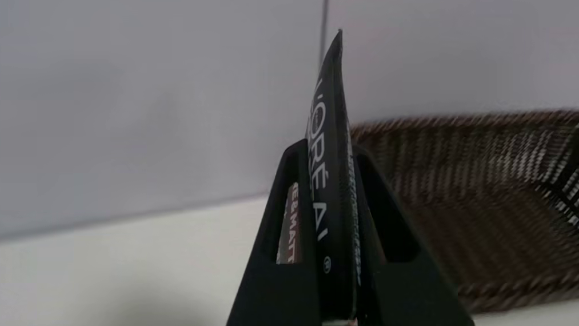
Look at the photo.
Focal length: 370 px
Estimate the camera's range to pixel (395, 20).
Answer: 32.2 cm
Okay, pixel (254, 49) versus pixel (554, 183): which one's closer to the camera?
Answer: pixel (254, 49)
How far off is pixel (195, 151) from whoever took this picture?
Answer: 37.8 cm
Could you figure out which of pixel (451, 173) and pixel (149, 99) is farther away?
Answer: pixel (451, 173)
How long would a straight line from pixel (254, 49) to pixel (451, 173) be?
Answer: 25.2 cm
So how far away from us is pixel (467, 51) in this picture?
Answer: 36.2 cm
